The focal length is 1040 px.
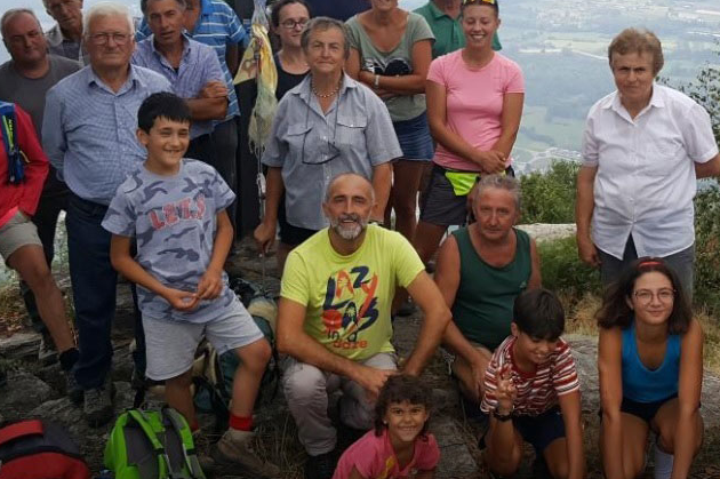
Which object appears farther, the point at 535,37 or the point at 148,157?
the point at 535,37

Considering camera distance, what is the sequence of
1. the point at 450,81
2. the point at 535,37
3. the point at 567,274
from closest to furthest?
the point at 450,81 → the point at 567,274 → the point at 535,37

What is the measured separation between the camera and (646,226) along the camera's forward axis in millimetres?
4957

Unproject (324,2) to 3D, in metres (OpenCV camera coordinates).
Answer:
(-0.23, -1.49, 6.49)

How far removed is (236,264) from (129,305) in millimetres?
770

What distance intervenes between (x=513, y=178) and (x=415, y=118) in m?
1.17

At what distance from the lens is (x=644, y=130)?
4918mm

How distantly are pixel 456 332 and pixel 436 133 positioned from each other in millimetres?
1237

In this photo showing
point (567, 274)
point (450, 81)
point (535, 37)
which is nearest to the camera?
point (450, 81)

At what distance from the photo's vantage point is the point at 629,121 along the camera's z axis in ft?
16.2

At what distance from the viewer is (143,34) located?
577 centimetres

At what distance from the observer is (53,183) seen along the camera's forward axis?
588cm

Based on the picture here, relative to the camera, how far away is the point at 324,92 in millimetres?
5343

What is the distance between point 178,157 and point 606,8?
47.0 meters

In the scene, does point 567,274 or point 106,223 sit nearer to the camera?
point 106,223

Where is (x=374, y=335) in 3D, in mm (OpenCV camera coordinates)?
(67, 446, 4862)

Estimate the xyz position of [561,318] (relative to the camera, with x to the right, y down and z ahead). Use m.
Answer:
(0.86, 0.33, 4.42)

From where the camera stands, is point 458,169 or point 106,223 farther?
point 458,169

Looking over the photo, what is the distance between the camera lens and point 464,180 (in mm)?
5621

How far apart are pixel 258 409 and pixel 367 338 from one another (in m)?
1.05

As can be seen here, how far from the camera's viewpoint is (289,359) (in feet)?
16.6

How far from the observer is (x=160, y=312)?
4.87 m

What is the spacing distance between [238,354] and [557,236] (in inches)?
211
